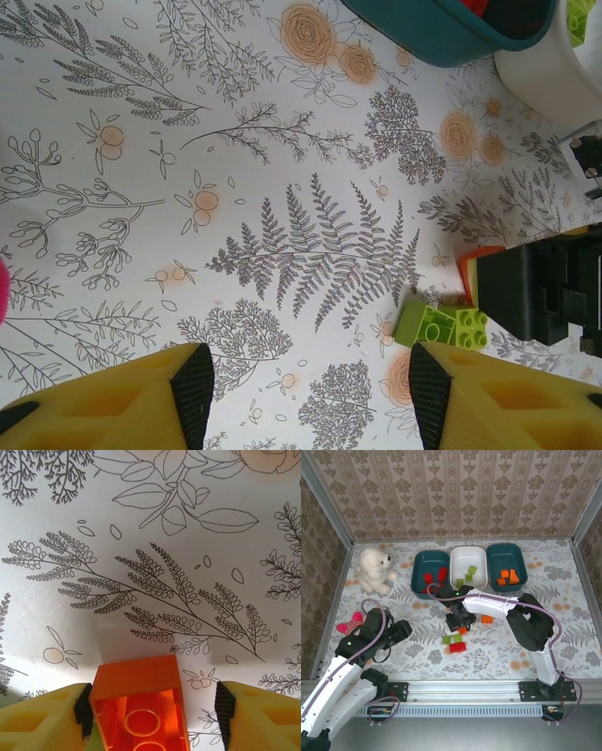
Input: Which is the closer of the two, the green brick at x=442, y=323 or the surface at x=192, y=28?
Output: The surface at x=192, y=28 sits closer.
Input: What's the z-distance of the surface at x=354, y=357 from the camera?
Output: Roughly 0.250 meters.
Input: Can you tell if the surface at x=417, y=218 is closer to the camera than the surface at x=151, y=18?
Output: No.
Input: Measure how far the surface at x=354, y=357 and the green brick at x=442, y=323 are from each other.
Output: Just about 0.069 meters.
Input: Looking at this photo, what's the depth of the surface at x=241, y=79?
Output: I'd say 0.218 meters.
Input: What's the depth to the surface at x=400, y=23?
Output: Looks like 0.238 meters.
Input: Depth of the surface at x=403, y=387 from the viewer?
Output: 0.268 meters from the camera.
